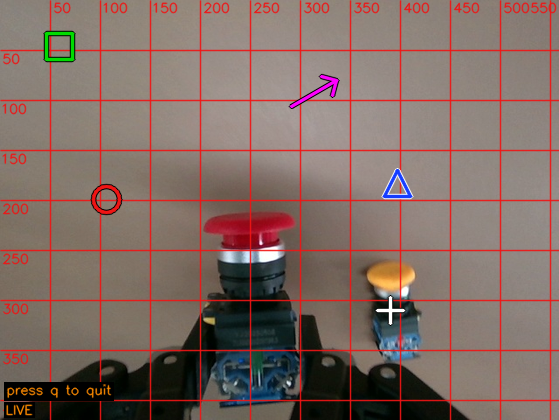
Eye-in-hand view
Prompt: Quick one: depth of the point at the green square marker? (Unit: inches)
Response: 10.9 in

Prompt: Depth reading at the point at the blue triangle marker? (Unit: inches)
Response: 11.7 in

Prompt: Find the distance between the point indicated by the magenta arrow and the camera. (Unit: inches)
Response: 11.1 in

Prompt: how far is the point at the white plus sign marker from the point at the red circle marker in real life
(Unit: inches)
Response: 10.5 in

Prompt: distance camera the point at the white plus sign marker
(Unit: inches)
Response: 11.4 in

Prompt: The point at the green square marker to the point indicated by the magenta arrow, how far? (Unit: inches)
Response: 9.1 in

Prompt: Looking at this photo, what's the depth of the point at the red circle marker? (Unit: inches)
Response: 11.7 in

